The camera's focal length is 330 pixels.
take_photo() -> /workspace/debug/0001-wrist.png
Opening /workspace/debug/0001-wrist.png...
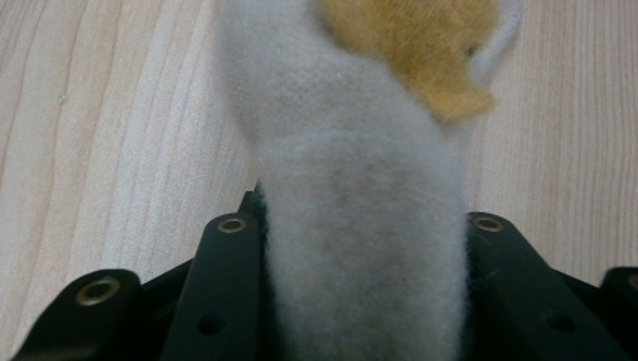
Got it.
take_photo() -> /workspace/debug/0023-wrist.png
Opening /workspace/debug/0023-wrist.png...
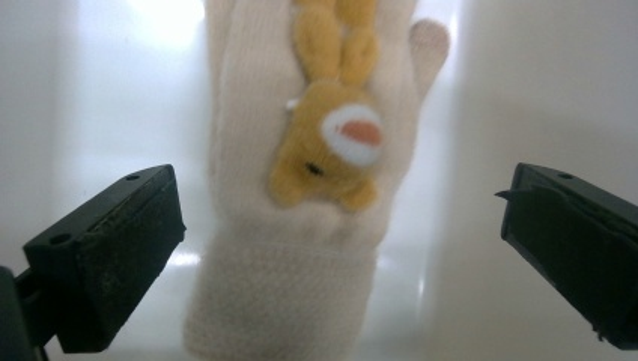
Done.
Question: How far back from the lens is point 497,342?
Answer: 18.3 centimetres

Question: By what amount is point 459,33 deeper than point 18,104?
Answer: 4.4 centimetres

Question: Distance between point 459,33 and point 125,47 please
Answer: 16.1 centimetres

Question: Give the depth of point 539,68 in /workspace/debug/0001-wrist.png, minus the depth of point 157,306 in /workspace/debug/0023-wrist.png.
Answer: -2.4 centimetres

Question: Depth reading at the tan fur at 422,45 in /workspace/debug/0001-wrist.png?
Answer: 9.0 centimetres

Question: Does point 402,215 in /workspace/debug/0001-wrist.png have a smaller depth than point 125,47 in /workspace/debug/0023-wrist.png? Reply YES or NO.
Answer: YES

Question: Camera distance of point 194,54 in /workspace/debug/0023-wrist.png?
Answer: 14.1 centimetres

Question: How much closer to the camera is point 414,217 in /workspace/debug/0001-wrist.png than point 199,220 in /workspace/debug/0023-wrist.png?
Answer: 8.2 centimetres

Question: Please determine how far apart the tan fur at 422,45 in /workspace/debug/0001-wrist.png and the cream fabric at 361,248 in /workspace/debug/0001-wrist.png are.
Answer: 6.0 centimetres

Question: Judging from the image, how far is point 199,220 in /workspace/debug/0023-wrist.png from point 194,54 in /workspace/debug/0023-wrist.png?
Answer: 7.3 centimetres

